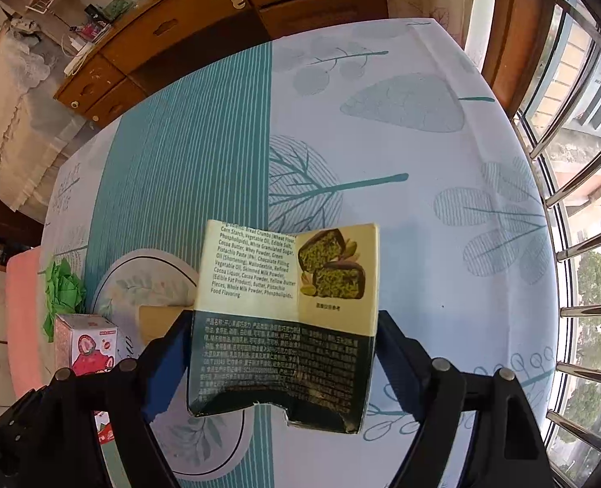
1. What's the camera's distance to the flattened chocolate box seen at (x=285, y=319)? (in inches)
I'd say 4.3 in.
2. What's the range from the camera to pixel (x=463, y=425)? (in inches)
It's roughly 3.5 in from the lens.
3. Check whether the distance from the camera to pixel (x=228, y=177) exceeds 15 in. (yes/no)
No
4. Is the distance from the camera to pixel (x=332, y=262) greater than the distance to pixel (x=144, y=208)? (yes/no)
No
